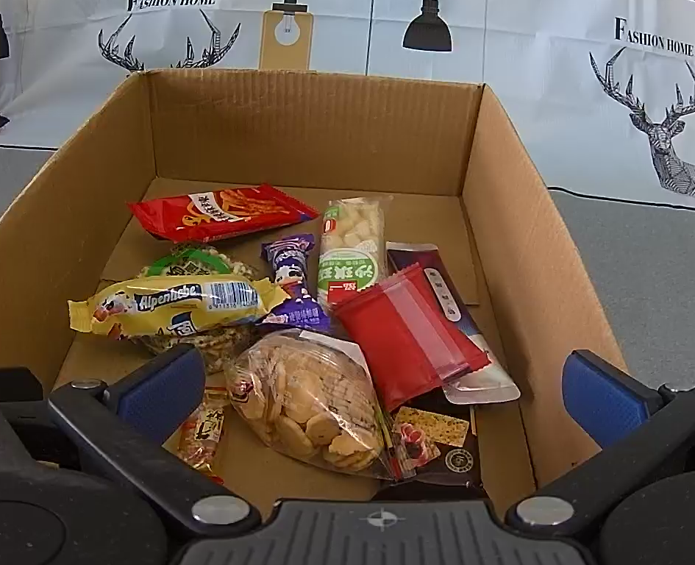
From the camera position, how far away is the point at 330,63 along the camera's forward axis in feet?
1.989

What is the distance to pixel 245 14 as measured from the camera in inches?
23.05

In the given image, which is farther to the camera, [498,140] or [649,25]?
[649,25]

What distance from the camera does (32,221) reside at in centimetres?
27.0

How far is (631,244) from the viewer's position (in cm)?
45.7

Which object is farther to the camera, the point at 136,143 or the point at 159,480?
the point at 136,143

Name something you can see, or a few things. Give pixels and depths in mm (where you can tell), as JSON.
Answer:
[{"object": "yellow Alpenliebe packet", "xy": [176, 303], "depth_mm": 281}, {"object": "red pouch", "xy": [412, 336], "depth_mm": 282}, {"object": "white deer-print band", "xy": [647, 75]}, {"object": "red strip-snack bag", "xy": [221, 211], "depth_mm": 388}, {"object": "open cardboard box", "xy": [309, 126], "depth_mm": 418}]

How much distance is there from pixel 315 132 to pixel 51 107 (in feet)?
1.328

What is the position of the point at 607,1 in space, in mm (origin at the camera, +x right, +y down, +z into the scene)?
(317, -340, 555)

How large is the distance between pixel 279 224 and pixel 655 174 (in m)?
0.438

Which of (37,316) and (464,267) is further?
(464,267)

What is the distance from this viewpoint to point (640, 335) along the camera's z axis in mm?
369

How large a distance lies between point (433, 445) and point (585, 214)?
0.333m

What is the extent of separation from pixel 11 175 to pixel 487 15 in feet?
1.856

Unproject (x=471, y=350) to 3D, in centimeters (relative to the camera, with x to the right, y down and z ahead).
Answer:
(6.2, 3.5, 27.4)

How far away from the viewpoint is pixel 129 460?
0.071 meters

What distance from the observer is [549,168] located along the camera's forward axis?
1.863ft

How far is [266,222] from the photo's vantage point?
388 millimetres
